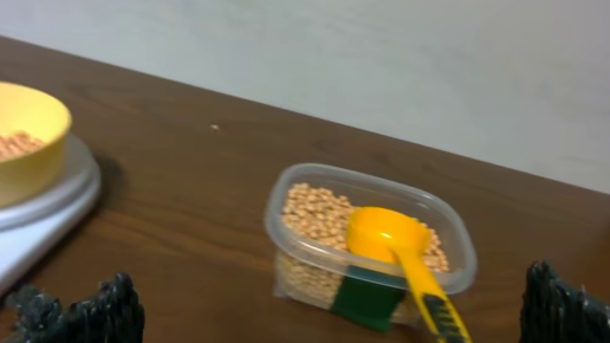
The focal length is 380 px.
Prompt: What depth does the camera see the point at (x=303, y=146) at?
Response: Somewhere near 53.4 centimetres.

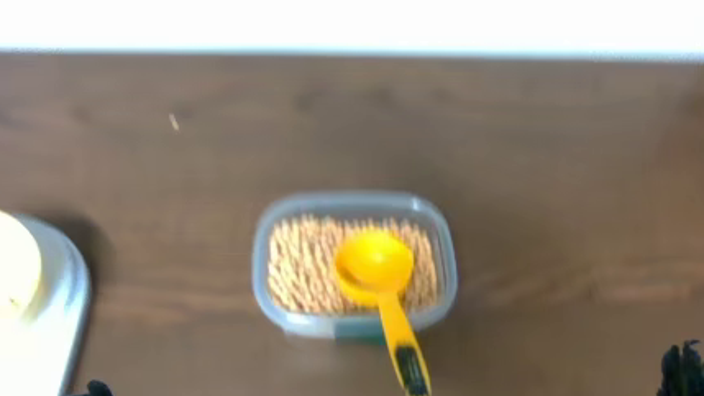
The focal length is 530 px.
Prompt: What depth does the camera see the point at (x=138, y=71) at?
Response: Somewhere near 63.8 centimetres.

